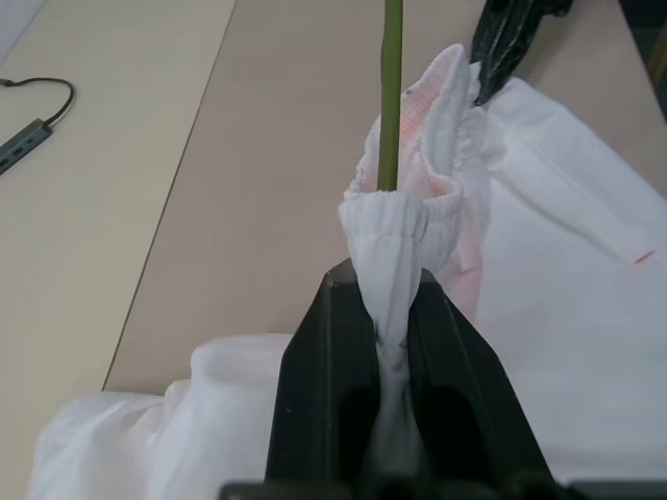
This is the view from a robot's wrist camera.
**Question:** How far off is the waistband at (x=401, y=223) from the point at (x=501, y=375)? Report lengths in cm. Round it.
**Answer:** Approx. 3 cm

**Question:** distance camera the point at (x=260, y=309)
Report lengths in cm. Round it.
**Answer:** Approx. 27 cm

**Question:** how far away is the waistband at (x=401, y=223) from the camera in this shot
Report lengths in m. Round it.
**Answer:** Approx. 0.07 m

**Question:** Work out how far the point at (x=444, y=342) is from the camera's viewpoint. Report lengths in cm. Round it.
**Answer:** Approx. 6 cm

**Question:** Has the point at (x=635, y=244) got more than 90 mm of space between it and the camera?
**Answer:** Yes

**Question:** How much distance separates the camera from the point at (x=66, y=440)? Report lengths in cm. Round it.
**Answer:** Approx. 21 cm

